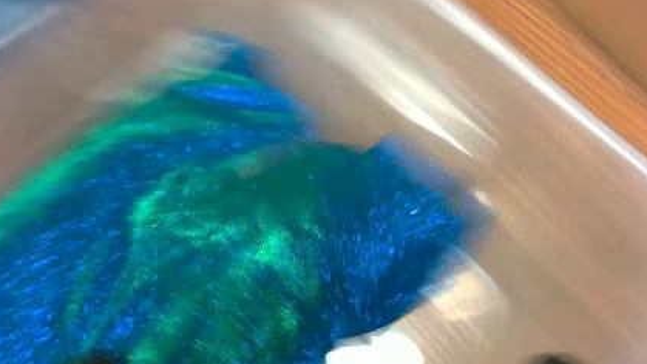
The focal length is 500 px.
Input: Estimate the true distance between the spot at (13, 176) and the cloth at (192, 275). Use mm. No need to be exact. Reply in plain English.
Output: About 136 mm, straight-line.
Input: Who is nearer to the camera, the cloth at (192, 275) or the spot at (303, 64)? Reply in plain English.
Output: That's the cloth at (192, 275).
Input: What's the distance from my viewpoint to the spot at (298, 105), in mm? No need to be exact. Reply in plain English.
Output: 316 mm.
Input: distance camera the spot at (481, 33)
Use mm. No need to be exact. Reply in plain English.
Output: Approximately 356 mm.
